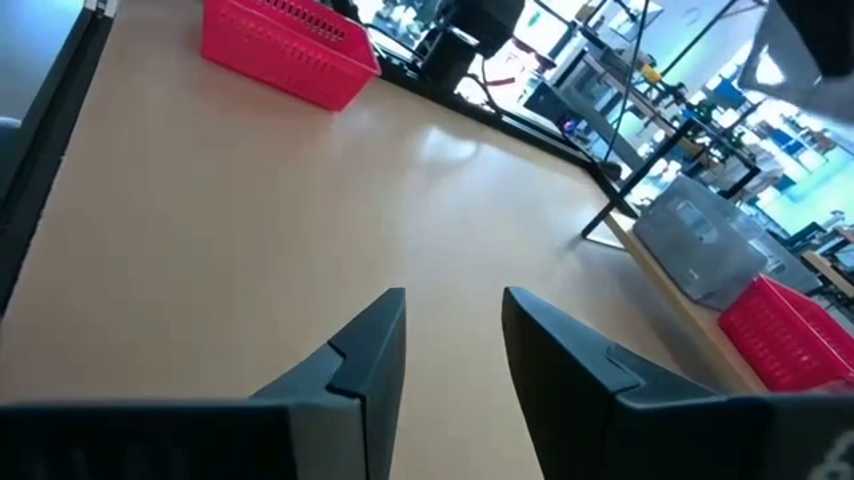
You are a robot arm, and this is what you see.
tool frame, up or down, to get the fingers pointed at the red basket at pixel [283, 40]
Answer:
Up.
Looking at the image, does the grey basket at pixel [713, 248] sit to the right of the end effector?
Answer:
yes
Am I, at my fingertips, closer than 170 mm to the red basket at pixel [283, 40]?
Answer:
no
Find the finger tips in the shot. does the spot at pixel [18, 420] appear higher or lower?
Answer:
Lower.
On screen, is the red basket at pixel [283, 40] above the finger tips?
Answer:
Yes.
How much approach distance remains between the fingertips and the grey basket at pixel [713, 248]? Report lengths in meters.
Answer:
Approx. 0.325 m.
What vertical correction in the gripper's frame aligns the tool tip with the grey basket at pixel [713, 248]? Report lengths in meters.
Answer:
0.109 m down.
